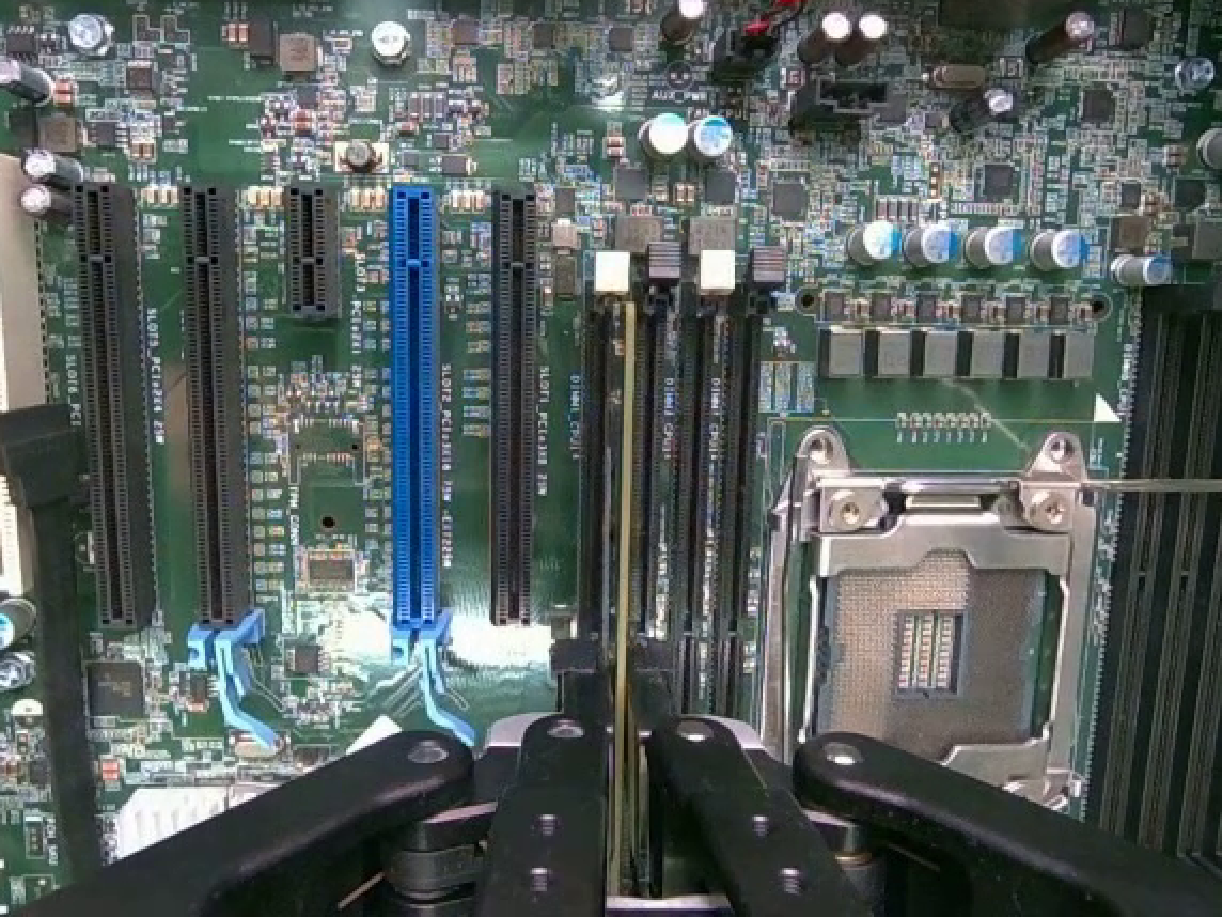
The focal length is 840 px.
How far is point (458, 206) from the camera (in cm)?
17.6
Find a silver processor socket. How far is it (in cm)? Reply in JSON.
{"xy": [938, 629], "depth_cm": 19.4}
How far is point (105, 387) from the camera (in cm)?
17.2
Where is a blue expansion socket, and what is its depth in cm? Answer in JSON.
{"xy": [413, 407], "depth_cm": 17.7}
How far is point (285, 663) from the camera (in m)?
0.188
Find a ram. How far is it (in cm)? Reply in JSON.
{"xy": [622, 531], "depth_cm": 18.0}
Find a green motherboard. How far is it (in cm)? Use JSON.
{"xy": [310, 84], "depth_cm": 17.1}
